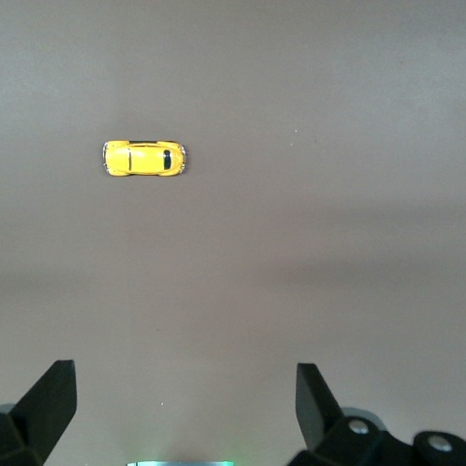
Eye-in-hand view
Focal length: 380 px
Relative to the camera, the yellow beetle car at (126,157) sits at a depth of 50.0 centimeters.
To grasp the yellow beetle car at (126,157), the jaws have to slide left.
